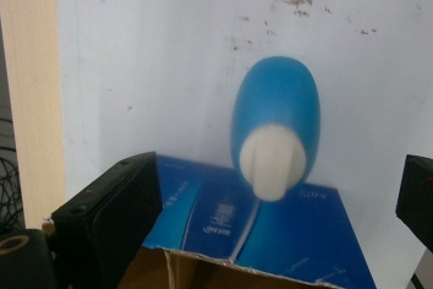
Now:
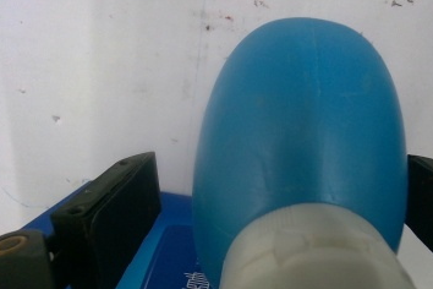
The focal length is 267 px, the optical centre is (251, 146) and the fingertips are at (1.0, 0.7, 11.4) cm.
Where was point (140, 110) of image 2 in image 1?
[187, 103]
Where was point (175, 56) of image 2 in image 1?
[213, 67]
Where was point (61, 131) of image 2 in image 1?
[132, 117]
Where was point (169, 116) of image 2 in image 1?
[207, 108]
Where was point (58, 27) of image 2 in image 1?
[137, 48]
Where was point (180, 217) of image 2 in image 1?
[211, 178]
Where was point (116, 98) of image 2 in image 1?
[172, 95]
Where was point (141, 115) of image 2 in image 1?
[187, 107]
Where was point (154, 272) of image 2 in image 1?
[195, 210]
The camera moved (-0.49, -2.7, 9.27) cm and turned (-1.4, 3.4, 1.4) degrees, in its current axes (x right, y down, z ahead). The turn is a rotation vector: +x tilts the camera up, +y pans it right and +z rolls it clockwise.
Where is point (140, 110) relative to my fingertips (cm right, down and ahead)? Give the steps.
In image 1: (187, 103)
Lens distortion: small
Corrected for the turn = (187, 103) rotated by (1.4, -3.4, -1.4) degrees = (169, 97)
Shift in x = 169 - 140 = 29 px
Pixels from centre = 169 - 251 = -82 px
Depth = (focal length * move right - pixels from centre * move ahead) / shift = (267 * (-0.49) - (-82) * 9.27) / 29 = (-130.83 - (-760.14)) / 29 = 629.31 / 29 = 21.7 cm
Right of the camera = (x - centre x) * depth / focal length = (140 - 251) * 21.7 / 267 = -9.0 cm
Down from the camera = (y - centre y) * depth / focal length = (110 - 146) * 21.7 / 267 = -2.9 cm
From the fingertips = (right, down, depth) - fingertips = (-9.0, -2.9, 21.7) - (1.0, 0.7, 11.4) = (-10.0, -3.6, 10.3) cm
Is that point where the fingertips would close? no
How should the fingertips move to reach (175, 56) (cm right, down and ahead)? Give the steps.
In image 1: (213, 67)
Lens distortion: small, but the point shifts too little to triangulate reliably
Depth ~ 20.4 cm
Right of the camera = (x - centre x) * depth / focal length = (175 - 251) * 20.4 / 267 = -5.8 cm
Down from the camera = (y - centre y) * depth / focal length = (56 - 146) * 20.4 / 267 = -6.9 cm
From the fingertips = (right, down, depth) - fingertips = (-5.8, -6.9, 20.4) - (1.0, 0.7, 11.4) = (-6.8, -7.6, 9.0) cm
Is that point where the fingertips would close? no
